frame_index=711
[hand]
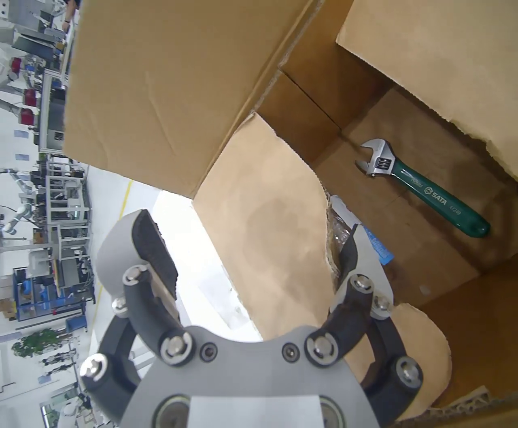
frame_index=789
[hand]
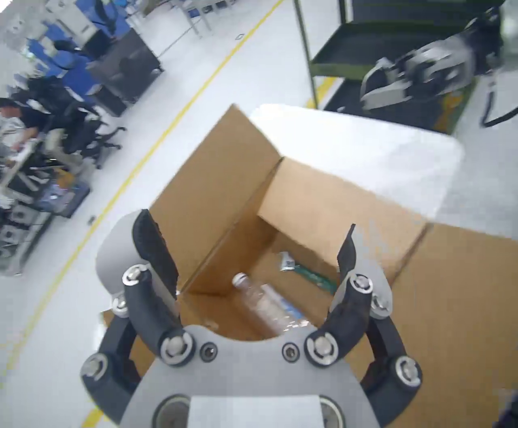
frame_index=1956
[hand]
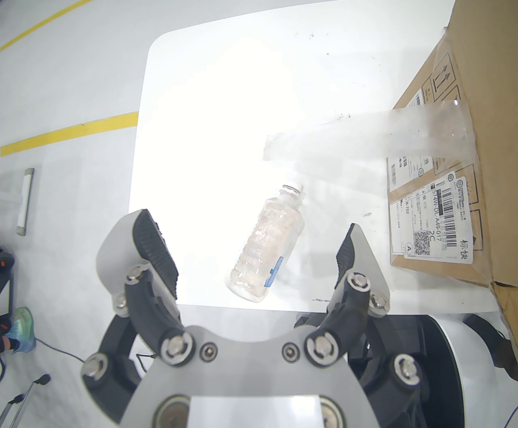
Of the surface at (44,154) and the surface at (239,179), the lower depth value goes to the surface at (239,179).
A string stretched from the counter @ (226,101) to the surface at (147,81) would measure 20.5 cm.
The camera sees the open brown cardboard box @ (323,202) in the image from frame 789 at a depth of 28.6 cm.
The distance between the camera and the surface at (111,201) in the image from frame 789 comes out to 204.7 cm.
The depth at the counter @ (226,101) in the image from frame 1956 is 37.2 cm.
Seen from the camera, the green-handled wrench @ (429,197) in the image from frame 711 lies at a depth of 19.4 cm.
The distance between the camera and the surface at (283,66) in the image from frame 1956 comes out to 36.0 cm.
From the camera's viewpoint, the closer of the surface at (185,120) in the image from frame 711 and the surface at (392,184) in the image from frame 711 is the surface at (185,120) in the image from frame 711.
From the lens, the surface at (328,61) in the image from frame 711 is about 15.9 cm away.
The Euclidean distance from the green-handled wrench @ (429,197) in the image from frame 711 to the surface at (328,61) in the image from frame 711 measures 16.8 cm.
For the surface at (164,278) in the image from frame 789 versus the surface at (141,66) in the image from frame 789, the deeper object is the surface at (141,66) in the image from frame 789.
